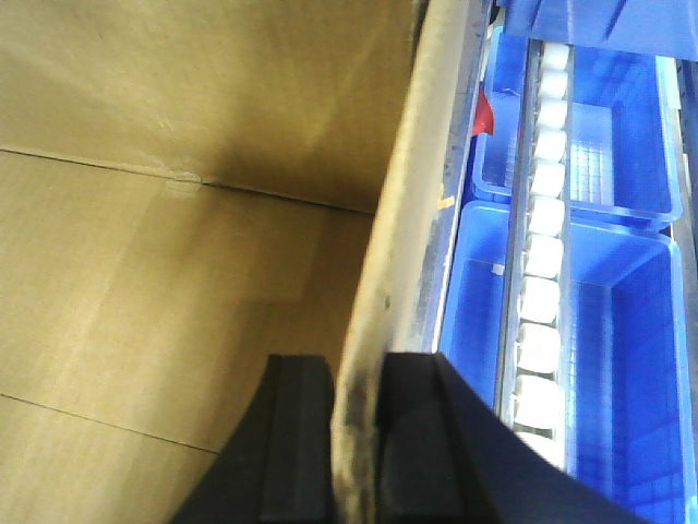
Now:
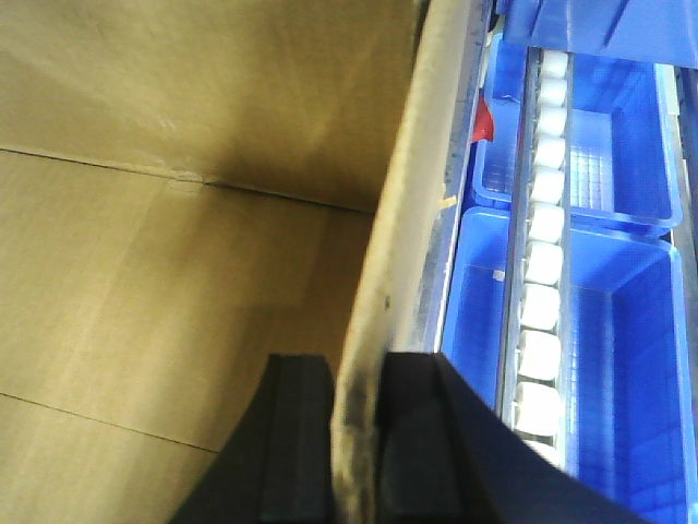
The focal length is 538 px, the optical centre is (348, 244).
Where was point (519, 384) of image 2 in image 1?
[518, 377]
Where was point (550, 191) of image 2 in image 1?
[550, 184]
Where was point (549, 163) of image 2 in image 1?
[549, 156]
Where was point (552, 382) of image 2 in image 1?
[551, 375]
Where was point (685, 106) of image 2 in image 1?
[686, 99]
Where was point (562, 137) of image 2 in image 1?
[562, 130]
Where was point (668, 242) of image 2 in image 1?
[667, 236]
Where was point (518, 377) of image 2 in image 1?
[517, 370]
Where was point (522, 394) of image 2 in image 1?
[521, 387]
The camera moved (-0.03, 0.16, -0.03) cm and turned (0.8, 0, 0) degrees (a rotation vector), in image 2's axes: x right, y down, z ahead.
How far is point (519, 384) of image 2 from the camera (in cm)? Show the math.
In image 1: (518, 377)
Lens distortion: small
Corrected for the turn = (518, 377) rotated by (-0.8, 0, 0) degrees = (519, 385)
Disparity in y = 385 - 384 = 1 px, too small to triangulate
Estimated depth ≈ 36.1 cm
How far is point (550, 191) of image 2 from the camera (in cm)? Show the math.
In image 1: (550, 184)
Lens distortion: small
Corrected for the turn = (550, 184) rotated by (-0.8, 0, 0) degrees = (550, 192)
Disparity in y = 192 - 191 = 1 px, too small to triangulate
Estimated depth ≈ 43.8 cm
